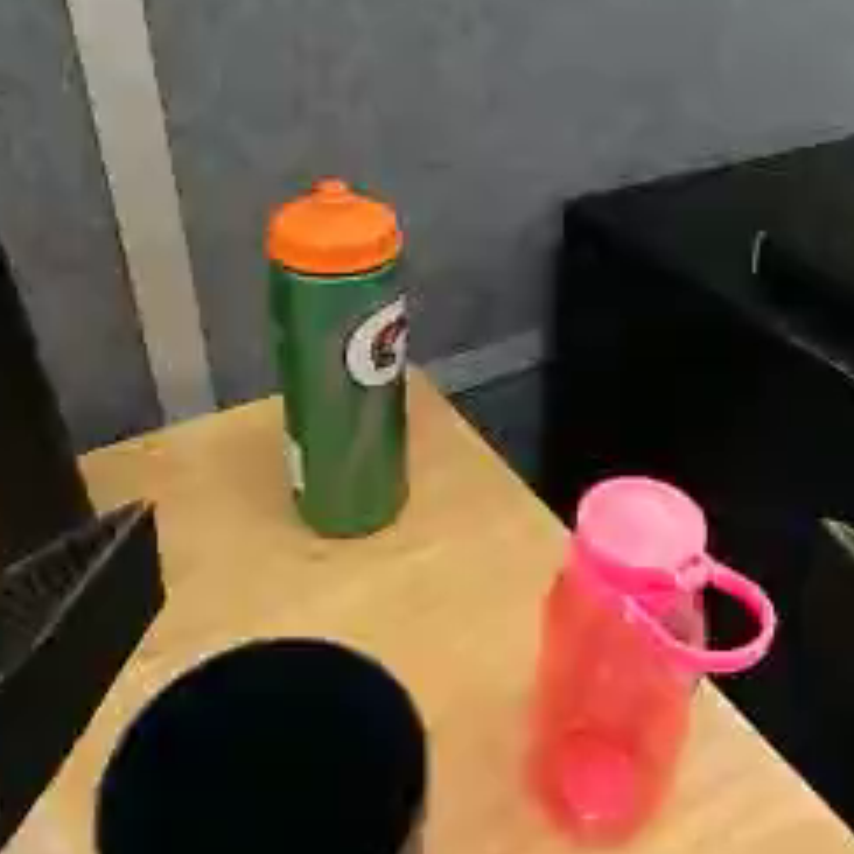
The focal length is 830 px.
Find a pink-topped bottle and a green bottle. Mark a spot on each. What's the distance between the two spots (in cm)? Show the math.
Pink-topped bottle: pixel (628, 656), depth ≈ 30.6 cm
Green bottle: pixel (330, 243), depth ≈ 41.7 cm
Gap in the image plane ≈ 21.0 cm
Depth gap = 41.7 − 30.6 = 11.1 cm
Distance = √(gap in the image plane² + depth gap²) = √(21.0² + 11.1²) = 23.8 cm
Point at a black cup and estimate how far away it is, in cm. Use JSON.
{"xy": [267, 778], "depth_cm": 28.3}
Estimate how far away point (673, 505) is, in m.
0.312
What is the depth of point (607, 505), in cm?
31.2
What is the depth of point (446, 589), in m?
0.486
